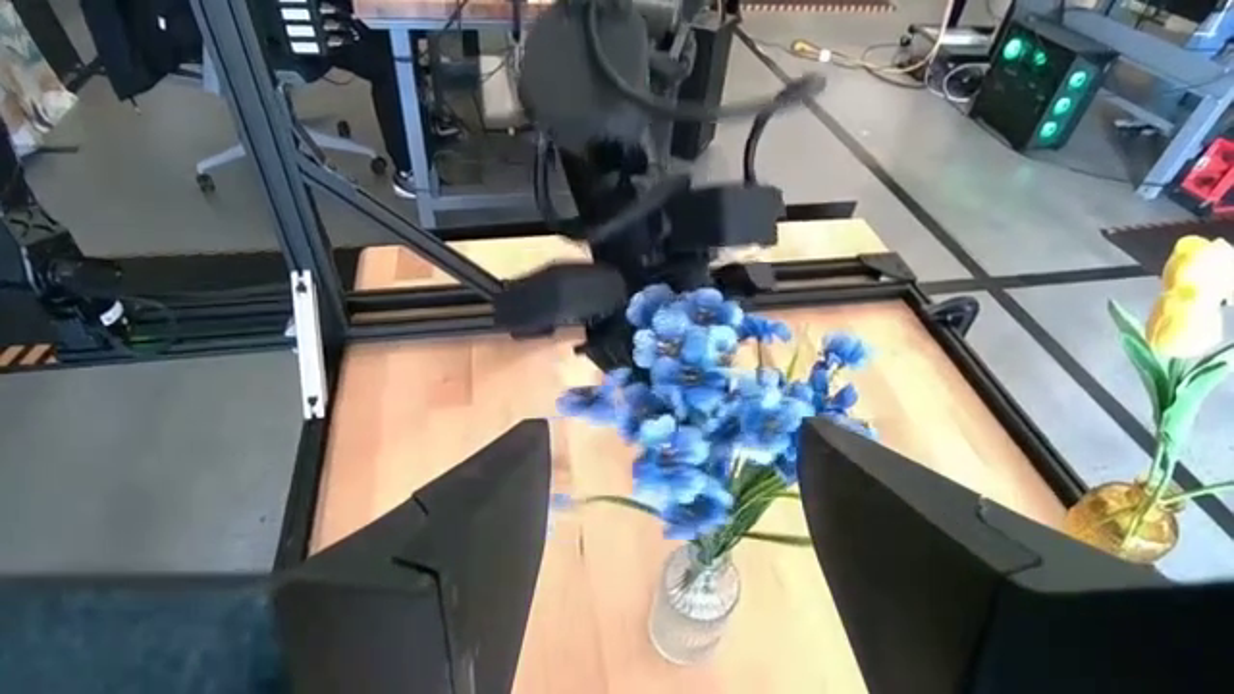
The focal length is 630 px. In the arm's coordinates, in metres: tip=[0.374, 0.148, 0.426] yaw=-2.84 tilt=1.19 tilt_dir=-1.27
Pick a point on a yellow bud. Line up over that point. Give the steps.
Yellow bud: at (1184, 319)
Spot straight below the gripper: below the picture
Error right in the picture ≈ 0.337 m
Error up in the picture ≈ 0.225 m
Picture right, in the arm's axes = (cos(yaw), sin(yaw)) = (cos(-2.84), sin(-2.84)) = (-0.955, -0.297)
Picture up, in the arm's axes = (-sin(yaw), cos(yaw)) = (0.297, -0.955)
Move = error right × picture right + error up × picture up = 0.337 × (-0.955, -0.297) + 0.225 × (0.297, -0.955) = (-0.255, -0.315) m
Target = tip + move = (0.374, 0.148) + (-0.255, -0.315) = (0.119, -0.167) m
Distance to move = √((-0.255)² + (-0.315)²) = 0.405 m
Lined up before the move (within 0.02 m)? 0.405 ≥ 0.02, so no
